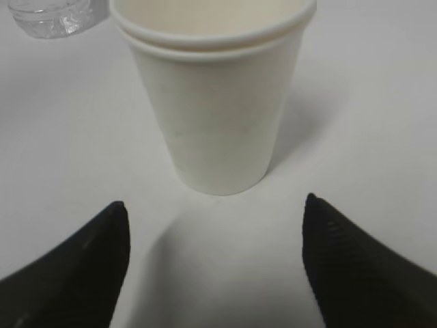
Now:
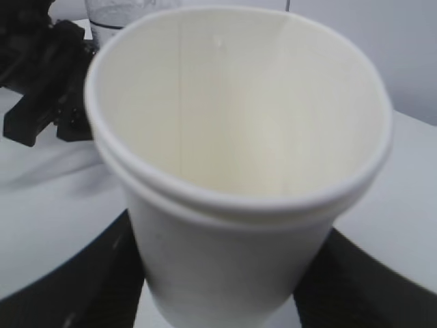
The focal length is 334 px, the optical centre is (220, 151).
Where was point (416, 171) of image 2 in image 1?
out of view
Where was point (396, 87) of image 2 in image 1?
out of view
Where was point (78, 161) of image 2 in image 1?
out of view
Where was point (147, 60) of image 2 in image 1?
out of view
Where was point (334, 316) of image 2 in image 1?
on the gripper
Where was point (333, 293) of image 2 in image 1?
on the gripper
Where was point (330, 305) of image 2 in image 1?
on the gripper
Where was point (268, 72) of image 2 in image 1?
out of view
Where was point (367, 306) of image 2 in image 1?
on the gripper
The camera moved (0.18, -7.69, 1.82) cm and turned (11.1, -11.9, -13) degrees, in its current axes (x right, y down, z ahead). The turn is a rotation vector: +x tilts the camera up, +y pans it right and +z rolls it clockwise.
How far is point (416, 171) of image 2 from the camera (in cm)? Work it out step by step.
Match in image 1: out of view, so can't triangulate
Depth by eye ~ 29.8 cm
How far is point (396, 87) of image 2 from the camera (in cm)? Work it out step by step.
Match in image 1: out of view, so can't triangulate
Depth by eye ~ 41.7 cm
